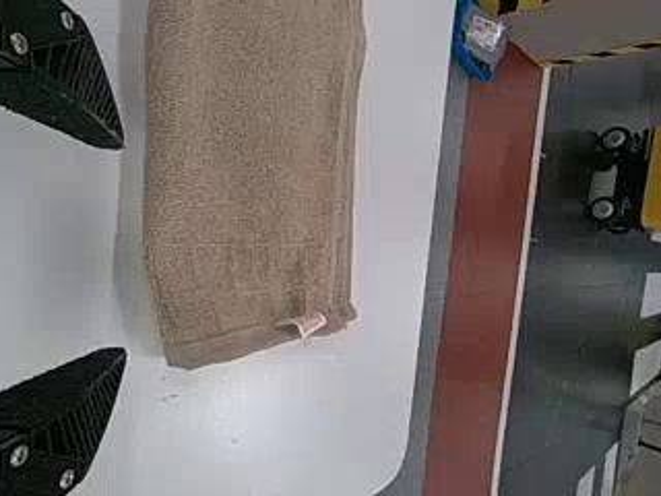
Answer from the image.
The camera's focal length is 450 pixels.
### Depth estimate for the towel located at 255,187, please. Give it in centimetres. Roughly is fine. Return JSON.
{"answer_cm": 29}

### What distance is the point at 211,437 from the camera at in centimetres? Roughly is fine. Return JSON.
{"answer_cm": 29}

### How far does the point at 395,244 sit from the towel located at 255,187 in centimetres? Roughly is fine. Return JSON.
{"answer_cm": 17}

